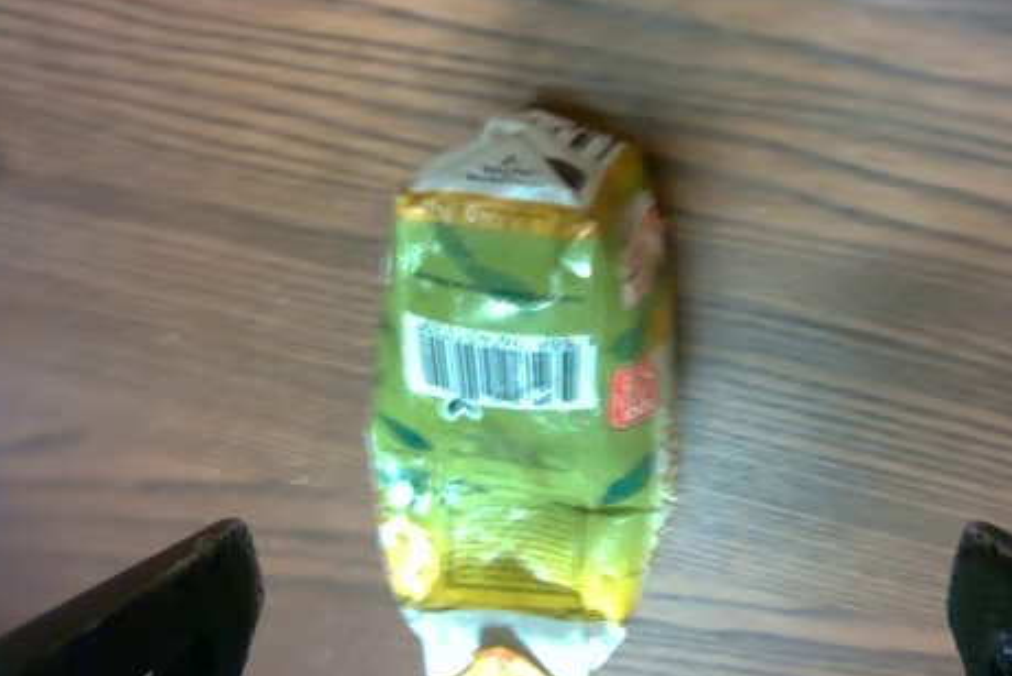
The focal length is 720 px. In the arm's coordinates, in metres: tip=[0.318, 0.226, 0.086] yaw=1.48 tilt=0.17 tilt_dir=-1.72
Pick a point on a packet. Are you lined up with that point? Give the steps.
Packet: pixel (522, 437)
Going straight down, the gripper lands at: (647, 359)
Gap right in the image ≈ -0.024 m
Gap up in the image ≈ -0.014 m
Image right, in the arm's axes = (cos(yaw), sin(yaw)) = (cos(1.48), sin(1.48)) = (0.091, 0.996)
Image up, in the arm's axes = (-sin(yaw), cos(yaw)) = (-0.996, 0.091)
Move = gap right × image right + gap up × image up = -0.024 × (0.091, 0.996) + (-0.014) × (-0.996, 0.091) = (0.012, -0.025) m
New position = tip + move = (0.318, 0.226) + (0.012, -0.025) = (0.330, 0.201) m
Length of the move = √(0.012² + (-0.025)²) = 0.028 m
Lined up (within 0.02 m)? 0.028 ≥ 0.02, so no
